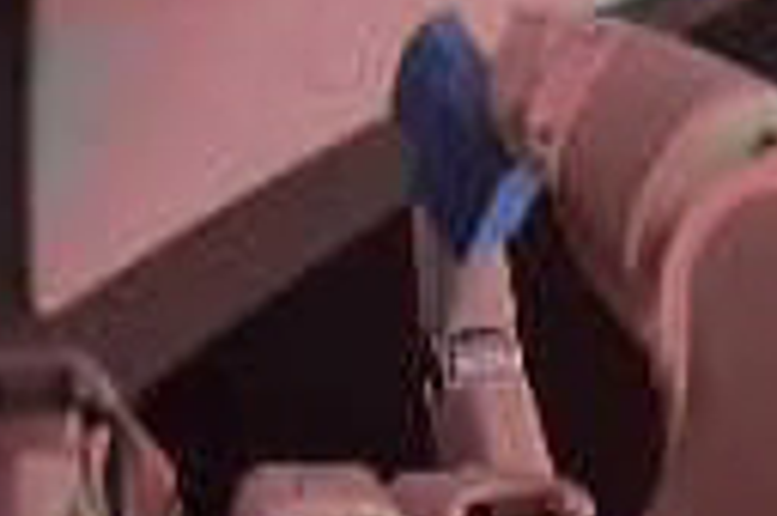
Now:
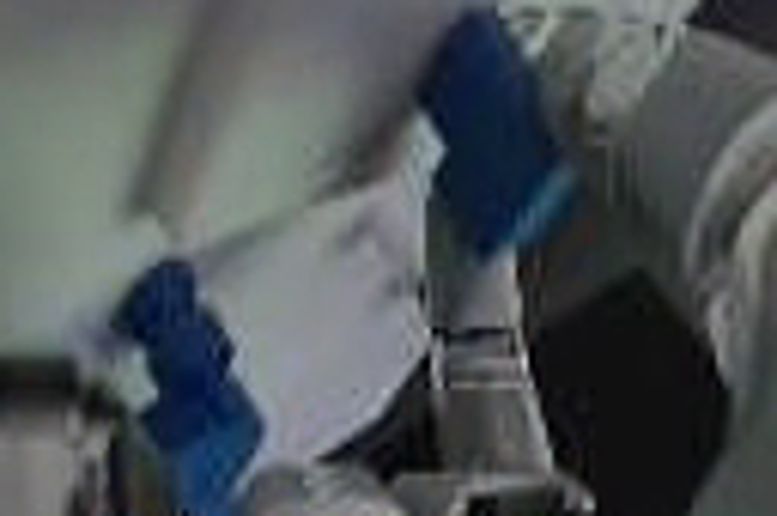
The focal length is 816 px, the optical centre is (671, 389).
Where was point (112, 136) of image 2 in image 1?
out of view
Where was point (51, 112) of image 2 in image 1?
out of view
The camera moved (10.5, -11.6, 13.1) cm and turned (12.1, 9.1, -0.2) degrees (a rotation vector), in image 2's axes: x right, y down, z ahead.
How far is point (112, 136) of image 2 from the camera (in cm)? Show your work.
Match in image 1: out of view, so can't triangulate
Depth by eye ≈ 8.3 cm
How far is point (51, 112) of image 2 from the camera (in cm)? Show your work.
Match in image 1: out of view, so can't triangulate
Depth by eye ≈ 7.1 cm
